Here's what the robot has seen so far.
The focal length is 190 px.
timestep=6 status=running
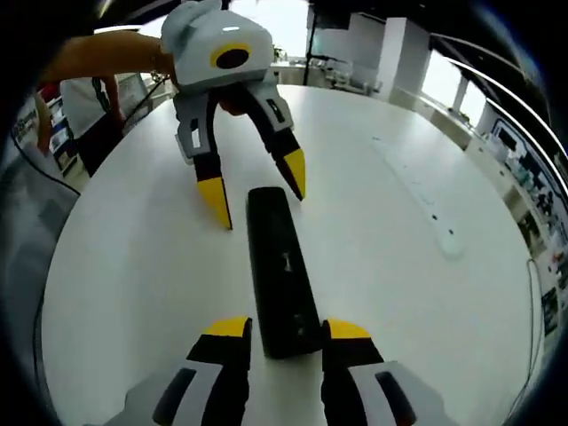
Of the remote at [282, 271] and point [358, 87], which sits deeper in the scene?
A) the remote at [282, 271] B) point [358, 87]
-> B
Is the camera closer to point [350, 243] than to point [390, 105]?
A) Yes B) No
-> A
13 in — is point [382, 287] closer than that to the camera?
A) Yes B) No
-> A
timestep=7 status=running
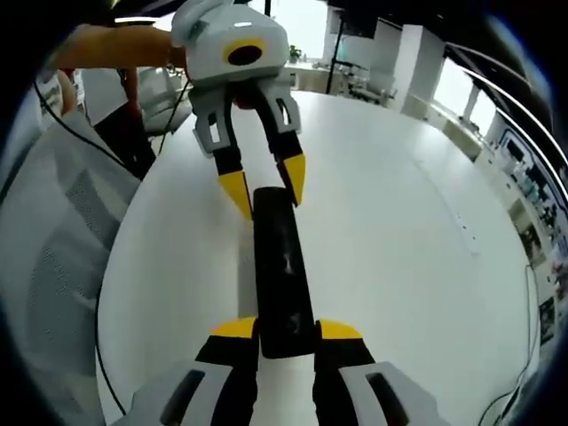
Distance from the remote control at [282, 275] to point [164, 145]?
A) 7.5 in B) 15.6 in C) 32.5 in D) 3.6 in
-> B
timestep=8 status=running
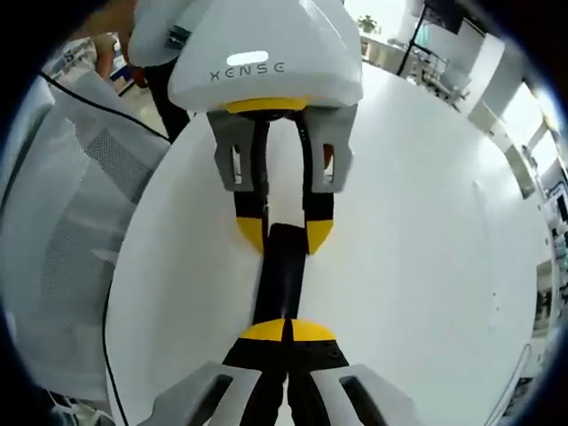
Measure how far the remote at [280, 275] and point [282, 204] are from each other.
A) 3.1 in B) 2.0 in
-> A
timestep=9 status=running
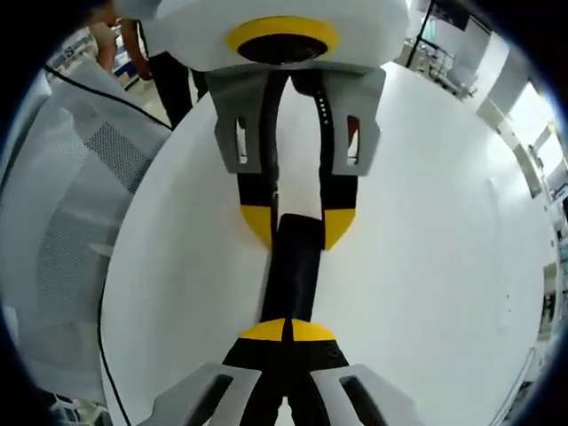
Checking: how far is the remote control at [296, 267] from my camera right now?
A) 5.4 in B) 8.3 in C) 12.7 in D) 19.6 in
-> A
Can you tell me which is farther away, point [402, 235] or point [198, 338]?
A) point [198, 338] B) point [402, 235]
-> B
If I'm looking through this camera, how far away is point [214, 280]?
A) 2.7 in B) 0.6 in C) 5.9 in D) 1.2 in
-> C
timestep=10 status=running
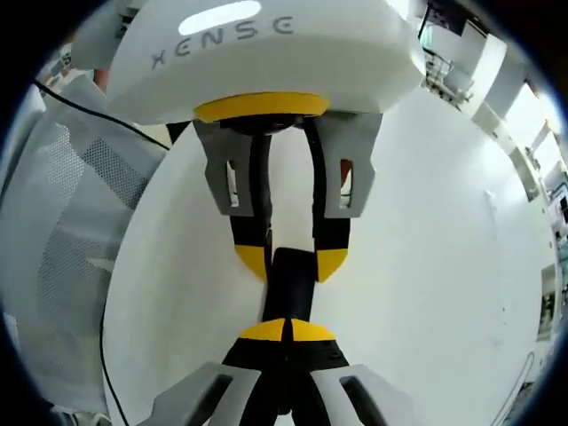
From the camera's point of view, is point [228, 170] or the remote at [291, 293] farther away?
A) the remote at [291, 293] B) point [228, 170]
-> A
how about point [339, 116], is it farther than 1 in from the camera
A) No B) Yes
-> B
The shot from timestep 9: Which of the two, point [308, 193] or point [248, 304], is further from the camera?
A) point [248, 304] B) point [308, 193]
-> B
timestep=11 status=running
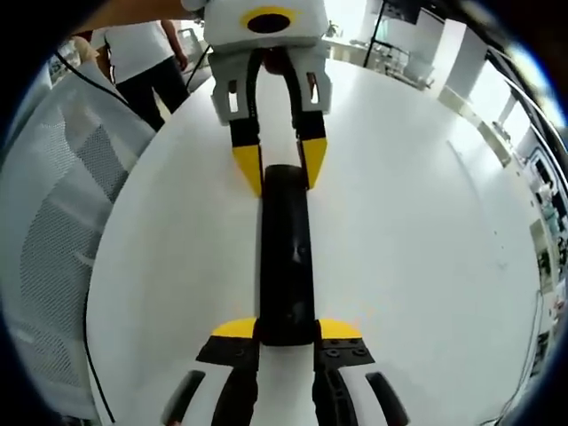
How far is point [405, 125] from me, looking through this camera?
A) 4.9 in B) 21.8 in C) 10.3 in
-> C
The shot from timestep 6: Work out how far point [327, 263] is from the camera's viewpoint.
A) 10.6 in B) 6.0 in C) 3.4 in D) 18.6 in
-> B
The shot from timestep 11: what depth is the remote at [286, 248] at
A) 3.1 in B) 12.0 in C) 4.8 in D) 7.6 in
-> C
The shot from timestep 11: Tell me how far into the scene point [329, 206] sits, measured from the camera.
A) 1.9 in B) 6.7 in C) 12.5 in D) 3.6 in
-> B
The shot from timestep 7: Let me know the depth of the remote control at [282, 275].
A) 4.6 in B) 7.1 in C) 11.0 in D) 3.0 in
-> A
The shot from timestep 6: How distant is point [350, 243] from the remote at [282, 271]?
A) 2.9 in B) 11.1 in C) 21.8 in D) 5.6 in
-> A
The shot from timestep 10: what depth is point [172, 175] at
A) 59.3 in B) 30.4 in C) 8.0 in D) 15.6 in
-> C
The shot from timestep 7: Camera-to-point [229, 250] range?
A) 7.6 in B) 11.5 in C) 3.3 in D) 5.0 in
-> A
